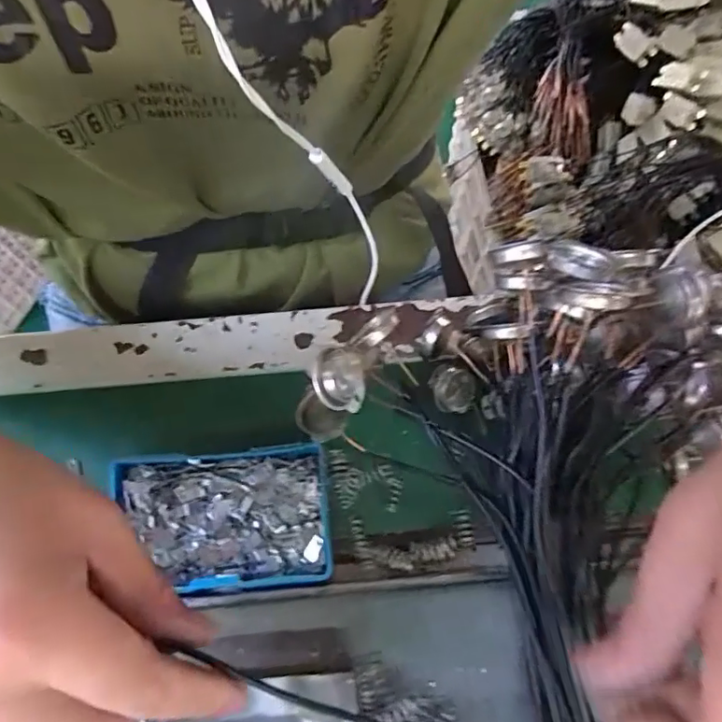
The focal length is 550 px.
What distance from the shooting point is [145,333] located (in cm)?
33.7

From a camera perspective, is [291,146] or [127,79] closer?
[127,79]

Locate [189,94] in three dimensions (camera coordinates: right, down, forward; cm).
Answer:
(-7.5, -11.5, 24.0)

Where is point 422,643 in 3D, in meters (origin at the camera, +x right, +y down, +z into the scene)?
(0.029, 0.136, 0.260)

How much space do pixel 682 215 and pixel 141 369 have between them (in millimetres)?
677

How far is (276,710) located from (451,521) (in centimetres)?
12.9

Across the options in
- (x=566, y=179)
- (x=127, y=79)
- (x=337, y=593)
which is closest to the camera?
(x=127, y=79)

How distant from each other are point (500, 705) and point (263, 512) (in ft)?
0.479

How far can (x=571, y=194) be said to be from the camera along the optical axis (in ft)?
2.284

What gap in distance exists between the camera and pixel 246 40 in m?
0.215

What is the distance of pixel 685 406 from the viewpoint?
0.255 metres

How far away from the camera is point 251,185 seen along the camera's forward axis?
11.56 inches

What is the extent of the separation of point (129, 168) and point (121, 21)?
7.4 centimetres

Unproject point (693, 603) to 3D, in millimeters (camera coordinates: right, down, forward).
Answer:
(88, 65, 146)

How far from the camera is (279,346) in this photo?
0.338 metres

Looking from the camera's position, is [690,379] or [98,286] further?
[98,286]

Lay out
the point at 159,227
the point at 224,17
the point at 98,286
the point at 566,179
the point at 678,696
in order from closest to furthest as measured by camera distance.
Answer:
the point at 678,696 < the point at 224,17 < the point at 159,227 < the point at 98,286 < the point at 566,179

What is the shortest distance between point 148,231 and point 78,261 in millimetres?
83

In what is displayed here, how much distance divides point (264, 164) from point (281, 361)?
0.113 metres

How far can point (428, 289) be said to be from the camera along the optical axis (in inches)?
18.35

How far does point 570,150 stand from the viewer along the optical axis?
27.56 inches

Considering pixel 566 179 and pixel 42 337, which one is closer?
pixel 42 337

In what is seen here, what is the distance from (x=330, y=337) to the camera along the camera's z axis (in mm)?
341
